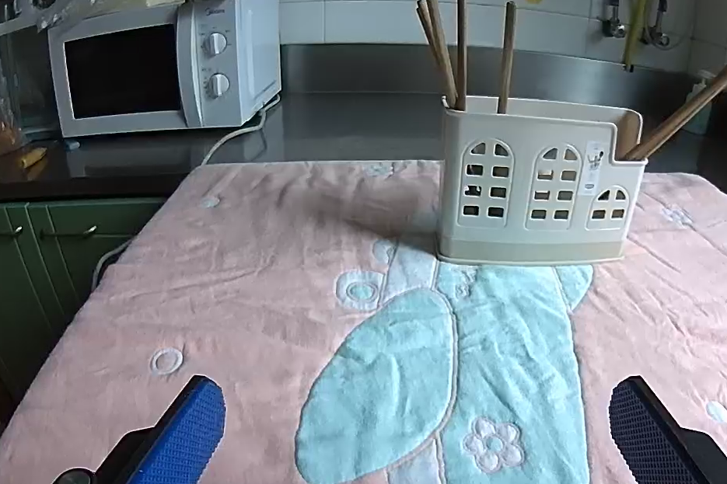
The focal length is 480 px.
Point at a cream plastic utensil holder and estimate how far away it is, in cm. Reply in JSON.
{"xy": [536, 186], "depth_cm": 41.4}
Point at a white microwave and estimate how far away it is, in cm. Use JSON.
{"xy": [194, 64], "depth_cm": 73.5}
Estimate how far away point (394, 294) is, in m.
0.403
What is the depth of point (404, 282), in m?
0.419
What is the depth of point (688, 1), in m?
1.033
